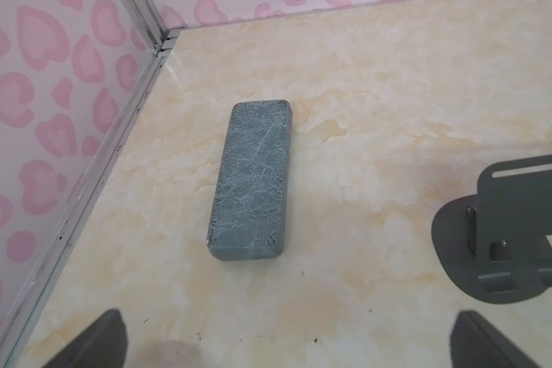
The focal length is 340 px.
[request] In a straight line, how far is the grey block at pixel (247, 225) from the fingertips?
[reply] roughly 207 millimeters
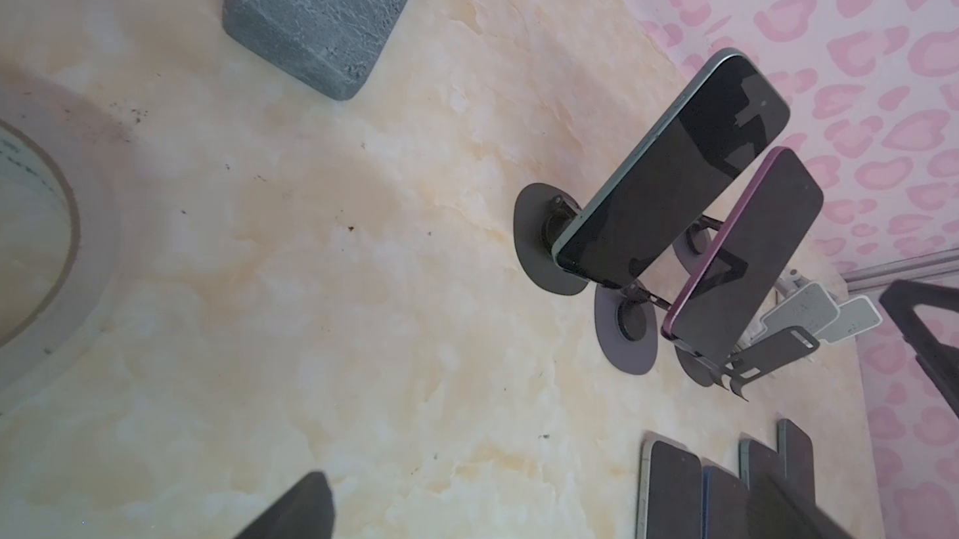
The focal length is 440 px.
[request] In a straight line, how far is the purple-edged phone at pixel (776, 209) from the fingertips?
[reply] roughly 284 millimeters
